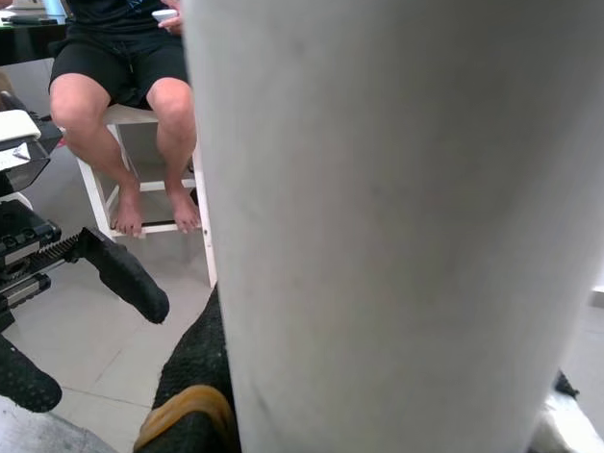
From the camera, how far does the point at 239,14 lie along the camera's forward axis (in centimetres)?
4.5

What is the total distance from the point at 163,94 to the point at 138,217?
0.46 meters

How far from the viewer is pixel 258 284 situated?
58mm

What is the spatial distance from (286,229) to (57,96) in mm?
1104

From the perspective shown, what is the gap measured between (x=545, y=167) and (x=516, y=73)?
1.2cm

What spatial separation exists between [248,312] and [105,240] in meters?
0.20

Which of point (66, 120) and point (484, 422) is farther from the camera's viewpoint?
point (66, 120)

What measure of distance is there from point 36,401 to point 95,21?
42.75 inches

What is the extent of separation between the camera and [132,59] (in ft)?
3.40

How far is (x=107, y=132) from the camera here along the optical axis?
104.6cm

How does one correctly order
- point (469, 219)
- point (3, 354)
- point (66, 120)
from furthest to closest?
point (66, 120) > point (3, 354) > point (469, 219)

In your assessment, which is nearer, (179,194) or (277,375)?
(277,375)

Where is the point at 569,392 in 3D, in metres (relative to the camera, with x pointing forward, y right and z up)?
(0.067, 0.046, -0.029)

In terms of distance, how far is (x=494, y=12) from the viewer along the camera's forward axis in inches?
1.59

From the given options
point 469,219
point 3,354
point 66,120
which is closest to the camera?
point 469,219

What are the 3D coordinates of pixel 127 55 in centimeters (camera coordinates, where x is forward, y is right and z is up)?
(102.8, -47.0, 46.1)

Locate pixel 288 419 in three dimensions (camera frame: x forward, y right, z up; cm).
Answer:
(6.3, -0.2, -3.2)

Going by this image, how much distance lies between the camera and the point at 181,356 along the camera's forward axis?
6.9 cm

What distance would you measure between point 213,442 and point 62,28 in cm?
141.2

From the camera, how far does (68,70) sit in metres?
0.95

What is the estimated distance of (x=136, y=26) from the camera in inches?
39.96

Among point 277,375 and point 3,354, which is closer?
point 277,375

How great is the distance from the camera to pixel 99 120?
0.99 m
